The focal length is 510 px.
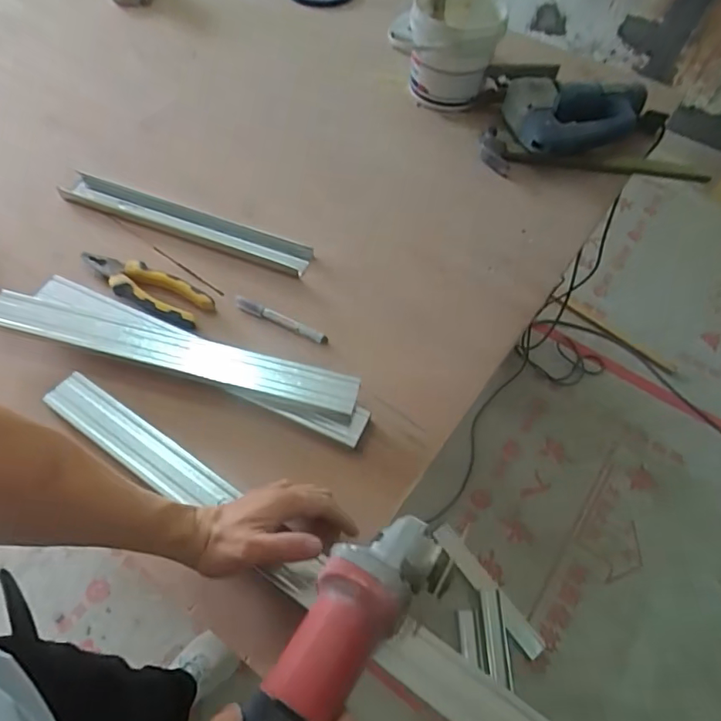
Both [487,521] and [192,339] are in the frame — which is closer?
[192,339]

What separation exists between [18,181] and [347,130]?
575 mm

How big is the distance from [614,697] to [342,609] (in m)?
1.043

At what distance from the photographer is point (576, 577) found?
1.231 m

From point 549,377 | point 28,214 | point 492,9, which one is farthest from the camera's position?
point 549,377

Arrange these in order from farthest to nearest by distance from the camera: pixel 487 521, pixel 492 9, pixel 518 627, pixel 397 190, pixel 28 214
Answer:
1. pixel 487 521
2. pixel 518 627
3. pixel 397 190
4. pixel 492 9
5. pixel 28 214

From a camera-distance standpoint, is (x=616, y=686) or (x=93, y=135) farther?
(x=616, y=686)

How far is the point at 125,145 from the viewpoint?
837mm

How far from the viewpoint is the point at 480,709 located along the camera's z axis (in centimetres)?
43.5

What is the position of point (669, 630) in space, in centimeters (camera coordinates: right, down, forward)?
(70.6, 61.6, 117.6)

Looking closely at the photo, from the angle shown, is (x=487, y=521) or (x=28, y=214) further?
(x=487, y=521)

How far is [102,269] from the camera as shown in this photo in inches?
26.17

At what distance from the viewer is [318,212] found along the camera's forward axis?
0.973m

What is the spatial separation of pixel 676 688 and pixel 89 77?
1.632 m

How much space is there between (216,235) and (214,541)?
448 millimetres

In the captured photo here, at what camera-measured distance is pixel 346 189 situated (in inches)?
40.39

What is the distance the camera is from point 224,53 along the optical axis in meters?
0.975

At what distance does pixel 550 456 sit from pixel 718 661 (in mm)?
550

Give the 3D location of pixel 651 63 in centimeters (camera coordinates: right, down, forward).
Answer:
(126.4, -129.1, 223.9)

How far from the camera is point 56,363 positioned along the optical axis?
0.610 meters

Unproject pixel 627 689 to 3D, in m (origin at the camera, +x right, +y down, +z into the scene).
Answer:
(0.573, 0.705, 1.102)

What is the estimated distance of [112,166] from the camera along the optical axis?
84.7 cm

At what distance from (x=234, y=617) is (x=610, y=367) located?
1267mm
